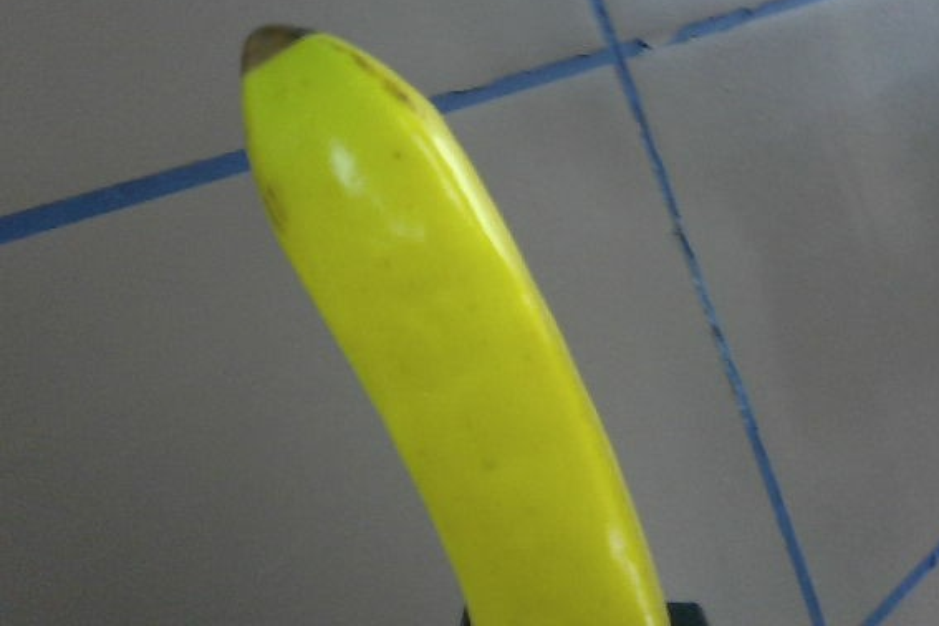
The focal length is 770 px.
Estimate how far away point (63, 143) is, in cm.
30.3
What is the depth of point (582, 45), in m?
0.442
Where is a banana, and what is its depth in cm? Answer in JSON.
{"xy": [388, 224], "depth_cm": 13.3}
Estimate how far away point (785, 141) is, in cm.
52.2
